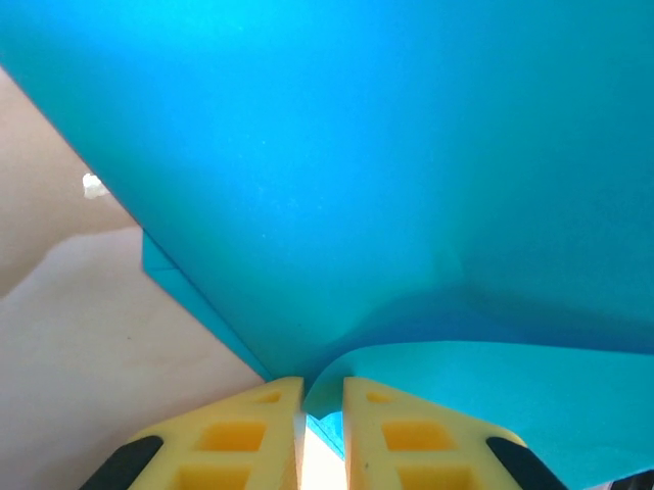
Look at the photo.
Prompt: Find the distance between the surface at (128, 119) and the camera. [inches] Answer in JSON.
Response: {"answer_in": 2.4}

Prompt: I need to know which is nearer the camera, the surface at (556, 417) or the surface at (174, 146). Answer in JSON.
Response: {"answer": "surface at (174, 146)"}

Prompt: Estimate the distance between the camera and the surface at (468, 136). [inches] Answer in JSON.
Response: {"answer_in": 3.2}

Prompt: How far does the surface at (135, 319) lie from the point of view of this shot? [inches] Answer in JSON.
Response: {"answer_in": 2.7}

